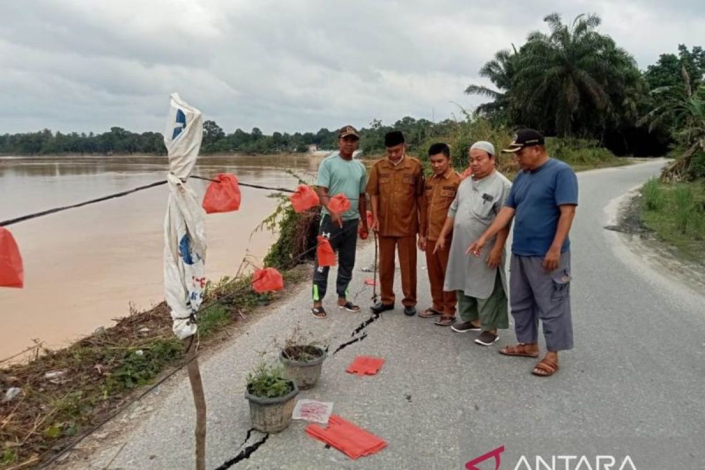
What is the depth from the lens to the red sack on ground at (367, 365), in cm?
385.9
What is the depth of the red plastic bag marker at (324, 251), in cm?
471.9
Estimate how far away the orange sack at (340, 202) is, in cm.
465.6
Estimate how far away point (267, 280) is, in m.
4.289
